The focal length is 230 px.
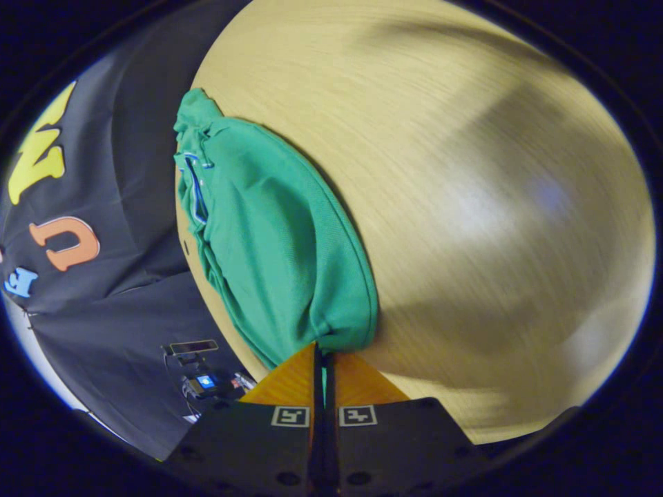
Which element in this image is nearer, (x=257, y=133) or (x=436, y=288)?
(x=436, y=288)

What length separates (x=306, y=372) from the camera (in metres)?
0.095

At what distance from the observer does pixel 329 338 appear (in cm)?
12.5

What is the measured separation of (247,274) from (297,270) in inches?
3.38

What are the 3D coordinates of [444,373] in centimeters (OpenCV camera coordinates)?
(6.5, 7.9, 9.5)

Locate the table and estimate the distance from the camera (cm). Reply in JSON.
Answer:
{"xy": [467, 207], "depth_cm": 6.6}

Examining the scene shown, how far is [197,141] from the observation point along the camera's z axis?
0.181m

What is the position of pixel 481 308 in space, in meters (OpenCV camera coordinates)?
(0.061, 0.027, 0.072)

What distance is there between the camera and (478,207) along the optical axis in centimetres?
6.3

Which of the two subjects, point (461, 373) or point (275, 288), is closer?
point (461, 373)

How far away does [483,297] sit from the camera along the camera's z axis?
0.071 m

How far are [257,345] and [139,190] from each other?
60.2 cm

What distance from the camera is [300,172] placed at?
11.0 centimetres

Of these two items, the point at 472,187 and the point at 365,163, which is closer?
the point at 472,187

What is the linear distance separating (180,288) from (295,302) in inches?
36.78

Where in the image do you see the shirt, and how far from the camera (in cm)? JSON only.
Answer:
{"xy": [266, 255], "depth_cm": 15.7}

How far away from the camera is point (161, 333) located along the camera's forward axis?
0.760 metres

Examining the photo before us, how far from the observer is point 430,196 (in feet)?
0.248

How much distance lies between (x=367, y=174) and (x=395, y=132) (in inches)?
1.00
